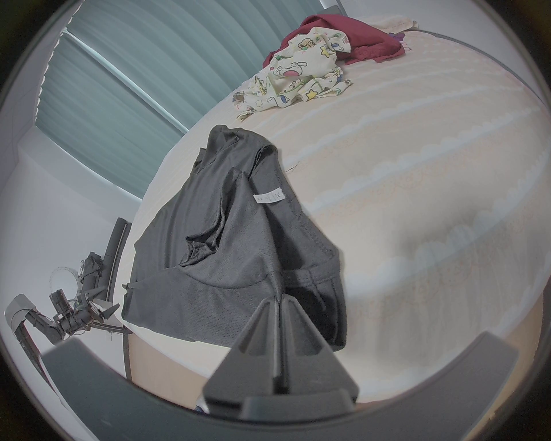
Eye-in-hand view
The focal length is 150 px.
Query: Looking at this photo, what's the depth of pixel (x=218, y=158)? (Unit: centimetres)
Result: Measured from the camera, pixel (x=218, y=158) is 28.1 cm away.
Query: Which of these two is further from the camera: pixel (x=358, y=342), pixel (x=214, y=304)?
Result: Looking at pixel (x=358, y=342) and pixel (x=214, y=304), the one further back is pixel (x=214, y=304).
Query: How far from the camera would you say pixel (x=142, y=179) is? (Unit: centimetres)
Result: Pixel (x=142, y=179) appears at a camera distance of 172.6 cm.
Query: What's the distance to pixel (x=269, y=241) from the camera position? (Unit: centimetres)
Result: Pixel (x=269, y=241) lies at roughly 11.9 cm from the camera.
Query: Tell me the distance from the viewpoint to pixel (x=151, y=168). (Unit: centimetres)
Result: From where the picture was taken, pixel (x=151, y=168) is about 162.9 cm away.
Query: depth of pixel (x=371, y=313)
(Unit: centimetres)
Result: Pixel (x=371, y=313) appears at a camera distance of 7.7 cm.
